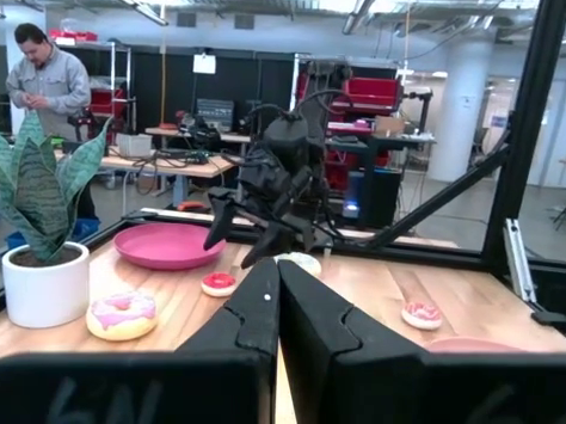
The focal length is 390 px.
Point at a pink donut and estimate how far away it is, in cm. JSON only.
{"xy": [122, 315], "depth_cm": 43.6}
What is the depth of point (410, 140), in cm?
324.6
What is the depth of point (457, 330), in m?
0.509
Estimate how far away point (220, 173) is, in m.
2.263
